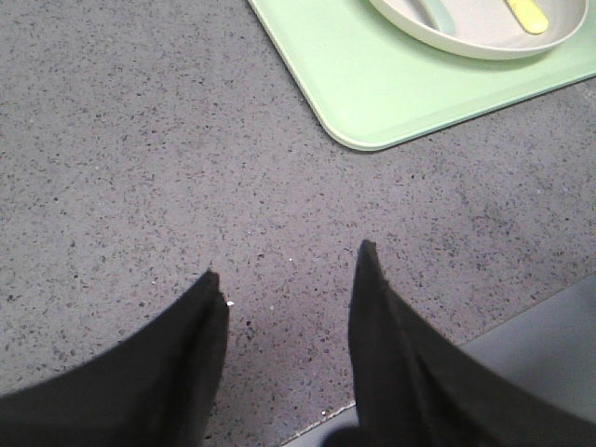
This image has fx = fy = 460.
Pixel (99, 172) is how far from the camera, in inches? 11.5 inches.
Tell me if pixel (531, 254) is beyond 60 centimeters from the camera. No.
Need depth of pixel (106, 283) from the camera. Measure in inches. 10.2 inches.
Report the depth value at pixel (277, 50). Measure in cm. 35.9 centimeters.
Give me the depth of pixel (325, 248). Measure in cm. 29.1 centimeters.
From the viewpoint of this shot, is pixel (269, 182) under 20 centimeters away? No.
